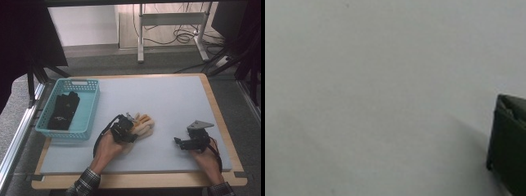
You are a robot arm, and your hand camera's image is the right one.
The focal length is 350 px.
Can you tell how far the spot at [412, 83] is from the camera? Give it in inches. 4.8 in
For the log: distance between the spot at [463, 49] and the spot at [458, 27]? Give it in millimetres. 10 mm
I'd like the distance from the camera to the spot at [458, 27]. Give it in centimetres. 13.7 cm
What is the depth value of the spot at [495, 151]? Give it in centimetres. 9.5 cm
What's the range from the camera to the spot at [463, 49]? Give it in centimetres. 13.2 cm
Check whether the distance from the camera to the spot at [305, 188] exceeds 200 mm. No
